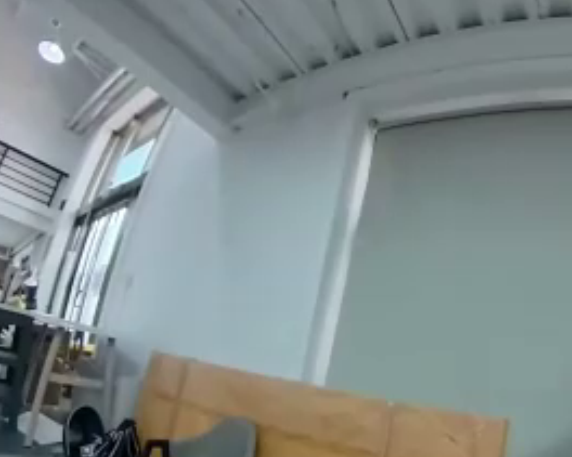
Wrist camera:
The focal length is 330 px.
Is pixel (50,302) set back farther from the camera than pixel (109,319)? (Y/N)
Y
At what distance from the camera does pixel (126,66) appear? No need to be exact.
2.1m
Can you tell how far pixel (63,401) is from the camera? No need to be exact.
2.6m
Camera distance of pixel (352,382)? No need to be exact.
1.3m
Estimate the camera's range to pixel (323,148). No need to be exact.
2.0m
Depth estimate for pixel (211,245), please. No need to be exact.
2.2m
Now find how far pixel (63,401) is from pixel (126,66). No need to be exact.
2.8m
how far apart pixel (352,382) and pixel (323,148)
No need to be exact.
1.3m
